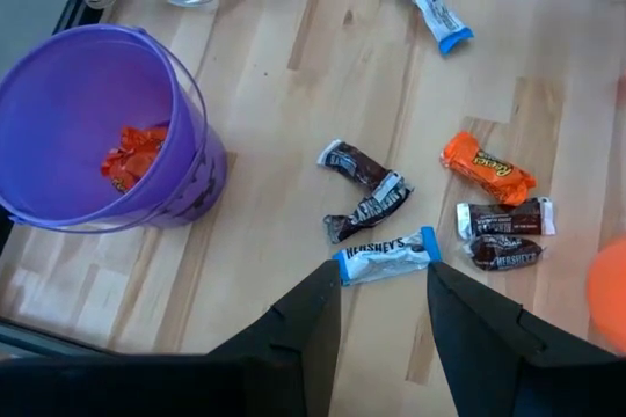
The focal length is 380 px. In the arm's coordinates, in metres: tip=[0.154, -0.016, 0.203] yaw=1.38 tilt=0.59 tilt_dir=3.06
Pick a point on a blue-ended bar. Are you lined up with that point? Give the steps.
Blue-ended bar: pixel (384, 257)
Going straight down, the gripper lands at: (383, 294)
Gap right in the picture ≈ 0.001 m
Gap up in the picture ≈ 0.028 m
Picture right, in the arm's axes = (cos(yaw), sin(yaw)) = (cos(1.38), sin(1.38)) = (0.190, 0.982)
Picture up, in the arm's axes = (-sin(yaw), cos(yaw)) = (-0.982, 0.190)
Move = gap right × picture right + gap up × picture up = 0.001 × (0.190, 0.982) + 0.028 × (-0.982, 0.190) = (-0.027, 0.006) m
Goal = tip + move = (0.154, -0.016) + (-0.027, 0.006) = (0.127, -0.010) m
Distance to move = √((-0.027)² + 0.006²) = 0.028 m
Lined up (within 0.02 m)? 0.028 ≥ 0.02, so no
